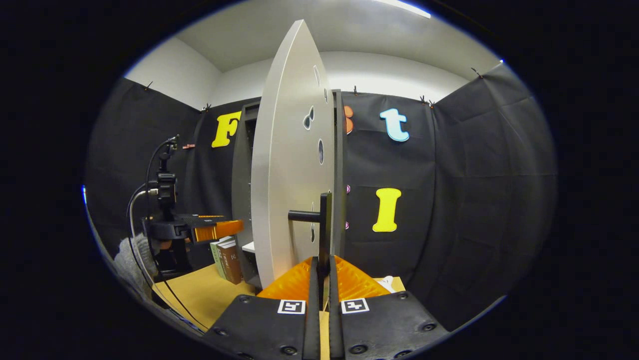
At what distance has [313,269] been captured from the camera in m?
0.103

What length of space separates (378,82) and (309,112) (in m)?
1.229

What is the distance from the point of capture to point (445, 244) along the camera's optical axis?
2.267 feet

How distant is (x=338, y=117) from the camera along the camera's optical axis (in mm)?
435

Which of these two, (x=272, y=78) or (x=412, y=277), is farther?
(x=412, y=277)

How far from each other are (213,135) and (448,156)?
5.326 feet

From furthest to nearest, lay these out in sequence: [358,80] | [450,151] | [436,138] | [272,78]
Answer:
[358,80] > [436,138] > [450,151] > [272,78]

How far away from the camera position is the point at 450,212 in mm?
708

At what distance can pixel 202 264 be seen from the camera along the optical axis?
833 mm

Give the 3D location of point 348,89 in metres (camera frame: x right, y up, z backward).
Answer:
(0.212, 0.812, -1.016)

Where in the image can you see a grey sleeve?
[132,257]

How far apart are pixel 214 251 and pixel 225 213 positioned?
0.364 meters

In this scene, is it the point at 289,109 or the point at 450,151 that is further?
the point at 450,151

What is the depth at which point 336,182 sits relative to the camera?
0.431 m

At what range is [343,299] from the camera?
6.4cm

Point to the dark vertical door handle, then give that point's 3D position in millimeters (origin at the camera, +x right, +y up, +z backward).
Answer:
(324, 230), at (3, -39, -114)

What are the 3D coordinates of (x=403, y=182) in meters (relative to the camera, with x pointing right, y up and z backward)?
(0.512, 0.010, -0.892)

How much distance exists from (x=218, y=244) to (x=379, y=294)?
0.832 meters

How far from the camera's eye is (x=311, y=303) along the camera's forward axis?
0.198ft
